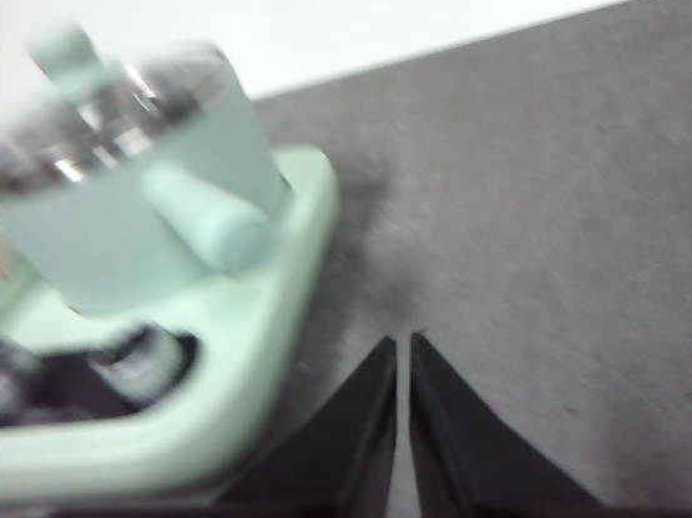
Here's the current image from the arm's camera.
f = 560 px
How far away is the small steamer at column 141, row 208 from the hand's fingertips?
20.7 cm
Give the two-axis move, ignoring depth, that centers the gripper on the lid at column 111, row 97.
left 15.9 cm, then up 2.2 cm
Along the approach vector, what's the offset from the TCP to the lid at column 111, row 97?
21.0 cm
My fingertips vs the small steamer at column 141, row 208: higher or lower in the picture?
lower
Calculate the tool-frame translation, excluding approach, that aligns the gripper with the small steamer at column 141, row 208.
left 12.9 cm, then down 2.4 cm
